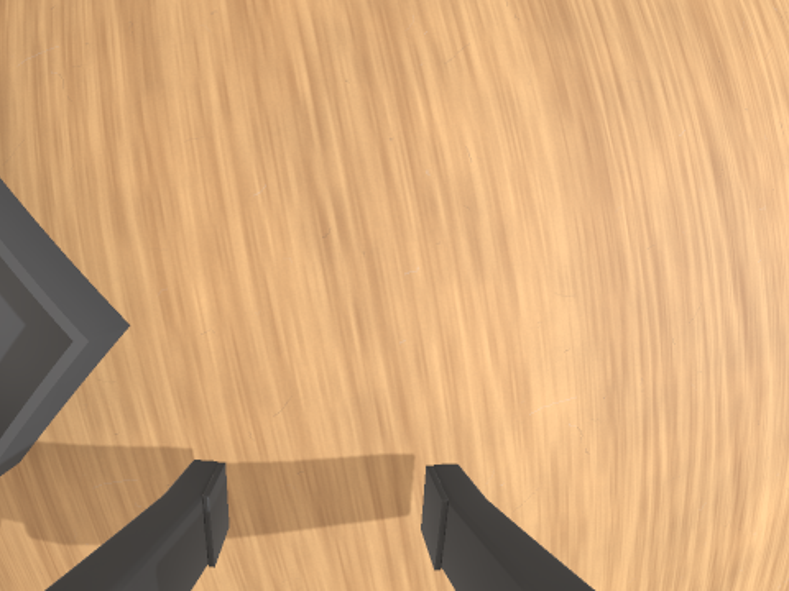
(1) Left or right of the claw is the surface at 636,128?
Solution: right
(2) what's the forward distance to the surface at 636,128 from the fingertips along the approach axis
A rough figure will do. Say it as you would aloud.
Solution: twelve millimetres
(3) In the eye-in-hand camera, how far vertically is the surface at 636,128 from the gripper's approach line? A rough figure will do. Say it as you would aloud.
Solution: one hundred twenty-two millimetres up
